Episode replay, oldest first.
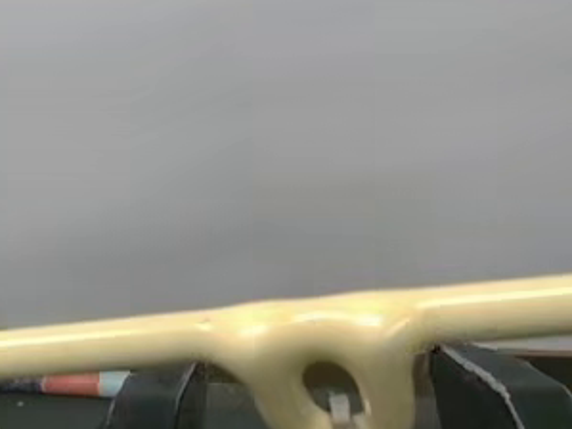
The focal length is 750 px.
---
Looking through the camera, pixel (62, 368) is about nine centimetres away.
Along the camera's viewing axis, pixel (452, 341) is eight centimetres out.
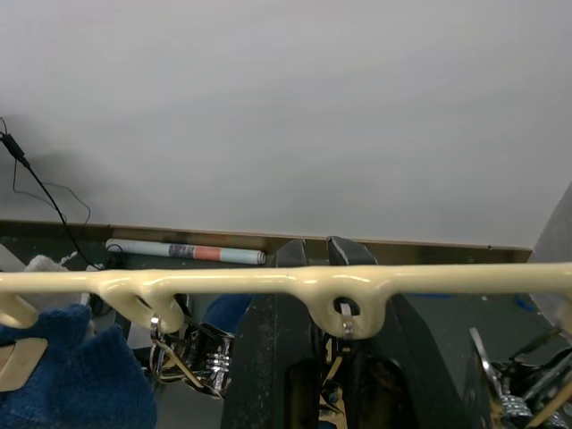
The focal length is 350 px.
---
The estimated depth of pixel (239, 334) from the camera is six centimetres.
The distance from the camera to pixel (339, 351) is seven centimetres.
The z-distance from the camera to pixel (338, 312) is seven centimetres.
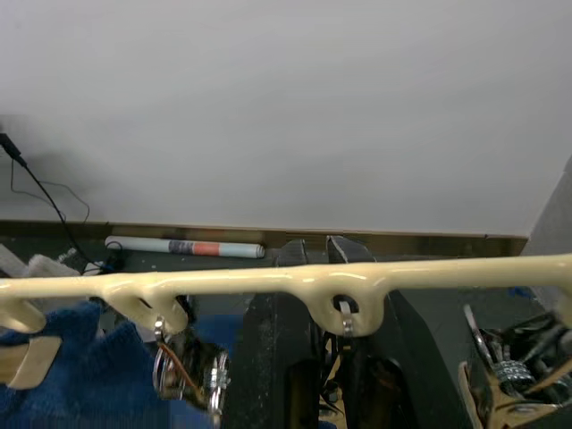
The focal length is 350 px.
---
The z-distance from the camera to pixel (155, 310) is seven centimetres.
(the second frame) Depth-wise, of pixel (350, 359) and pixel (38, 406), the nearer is pixel (350, 359).
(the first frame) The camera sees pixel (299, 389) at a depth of nine centimetres.
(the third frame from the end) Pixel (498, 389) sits eight centimetres from the camera.
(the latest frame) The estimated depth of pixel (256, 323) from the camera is six centimetres.
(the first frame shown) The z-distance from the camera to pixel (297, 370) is nine centimetres.
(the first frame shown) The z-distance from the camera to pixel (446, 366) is nine centimetres.
